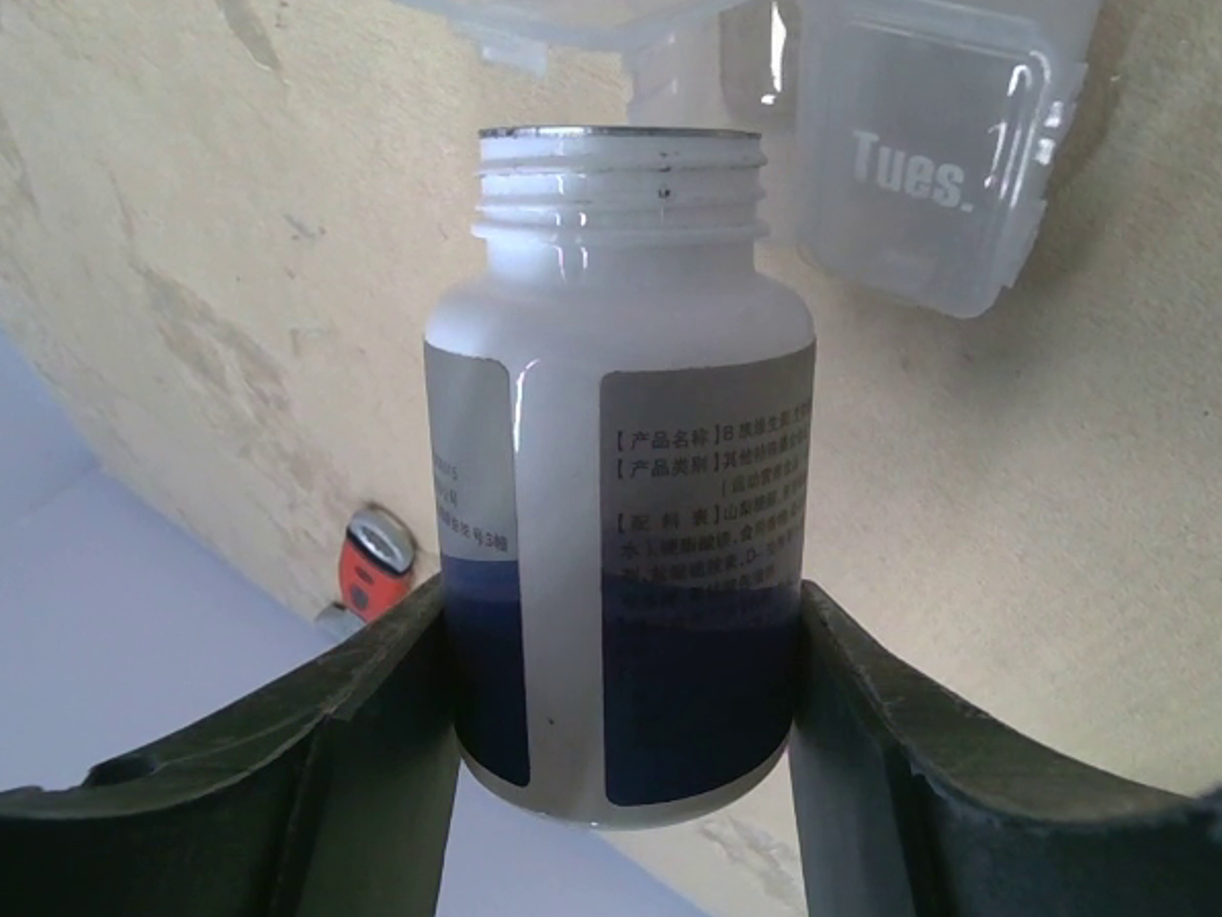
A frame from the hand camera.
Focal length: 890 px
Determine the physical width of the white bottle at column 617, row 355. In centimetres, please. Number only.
4.5

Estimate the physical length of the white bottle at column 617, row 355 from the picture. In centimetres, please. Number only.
8.4

